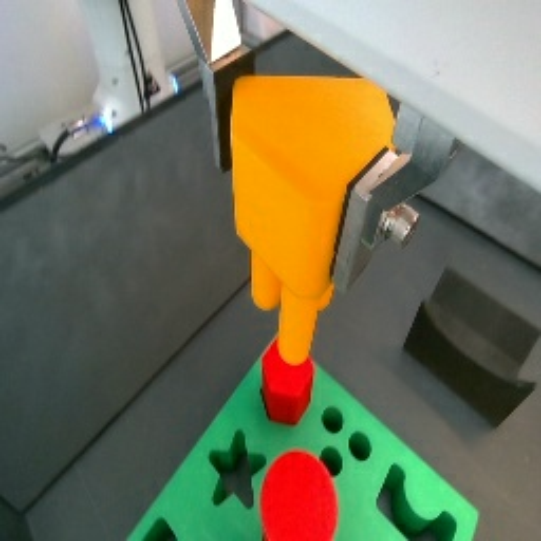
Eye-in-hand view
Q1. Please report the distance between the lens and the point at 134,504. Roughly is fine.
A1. Around 35cm

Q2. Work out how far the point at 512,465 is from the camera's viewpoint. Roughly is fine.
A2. Around 36cm

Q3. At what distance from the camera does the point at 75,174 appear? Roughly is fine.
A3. Around 38cm

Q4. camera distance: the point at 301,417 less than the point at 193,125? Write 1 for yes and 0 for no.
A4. 1

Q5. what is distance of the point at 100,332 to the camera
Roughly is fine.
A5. Around 39cm

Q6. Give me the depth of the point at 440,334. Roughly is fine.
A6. Around 38cm

